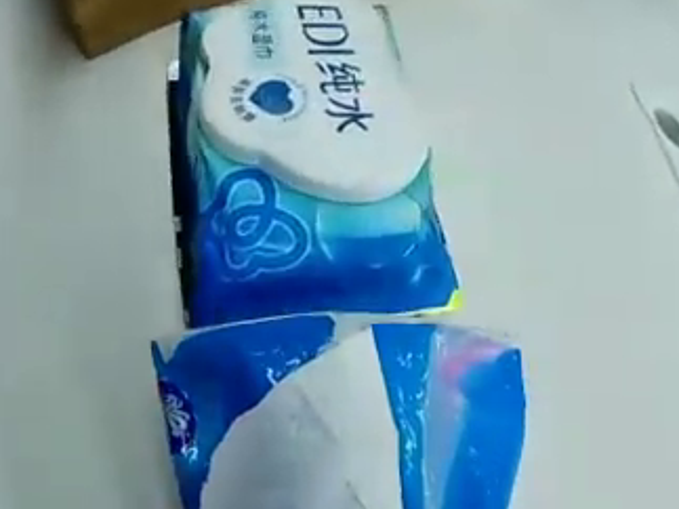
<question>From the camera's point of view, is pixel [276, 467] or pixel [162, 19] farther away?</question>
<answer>Pixel [162, 19].</answer>
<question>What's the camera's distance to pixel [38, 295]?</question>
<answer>16.6 cm.</answer>
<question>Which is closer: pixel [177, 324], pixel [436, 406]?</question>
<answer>Pixel [436, 406].</answer>
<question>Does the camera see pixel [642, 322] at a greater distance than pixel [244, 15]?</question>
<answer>Yes.</answer>
